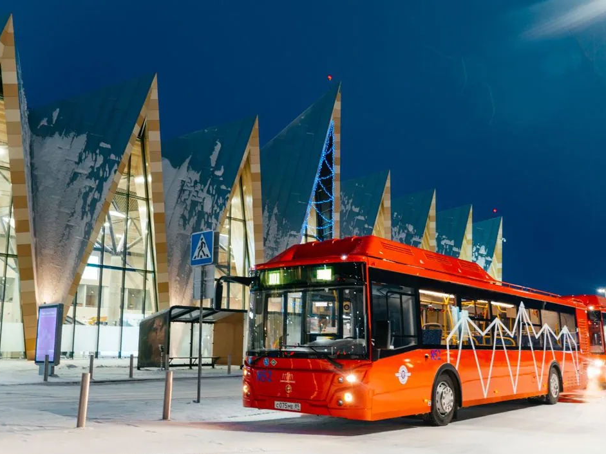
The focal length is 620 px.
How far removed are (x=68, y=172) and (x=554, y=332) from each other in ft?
74.9

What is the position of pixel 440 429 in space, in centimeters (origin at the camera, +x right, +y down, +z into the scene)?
(218, 322, 978)

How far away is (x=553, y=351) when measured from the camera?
48.3 ft

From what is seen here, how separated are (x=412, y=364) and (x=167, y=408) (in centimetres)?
402

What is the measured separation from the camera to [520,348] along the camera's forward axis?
12941 mm

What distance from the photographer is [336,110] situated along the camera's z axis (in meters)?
42.0

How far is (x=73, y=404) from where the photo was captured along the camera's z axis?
1202 centimetres

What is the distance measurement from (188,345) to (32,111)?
46.2 feet

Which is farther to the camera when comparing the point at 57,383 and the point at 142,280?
the point at 142,280

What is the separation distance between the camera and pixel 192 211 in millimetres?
34084

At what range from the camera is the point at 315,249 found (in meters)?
10.2

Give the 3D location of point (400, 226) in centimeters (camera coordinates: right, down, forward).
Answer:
(875, -9, 5579)

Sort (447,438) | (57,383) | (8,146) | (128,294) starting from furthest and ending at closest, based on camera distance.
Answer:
(128,294), (8,146), (57,383), (447,438)

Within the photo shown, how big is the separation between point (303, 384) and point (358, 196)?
42.2m

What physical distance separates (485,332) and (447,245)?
5075 centimetres

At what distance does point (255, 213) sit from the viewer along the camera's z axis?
36.9 meters

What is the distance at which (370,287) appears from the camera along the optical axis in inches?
359

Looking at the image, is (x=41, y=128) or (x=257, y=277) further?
(x=41, y=128)

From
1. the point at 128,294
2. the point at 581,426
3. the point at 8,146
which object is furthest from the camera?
the point at 128,294

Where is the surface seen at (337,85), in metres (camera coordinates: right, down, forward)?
(2.30, -9.58, 41.96)

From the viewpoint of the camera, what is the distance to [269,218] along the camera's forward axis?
3906 centimetres

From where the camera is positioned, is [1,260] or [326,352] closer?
[326,352]

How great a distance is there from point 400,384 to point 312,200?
31355 millimetres
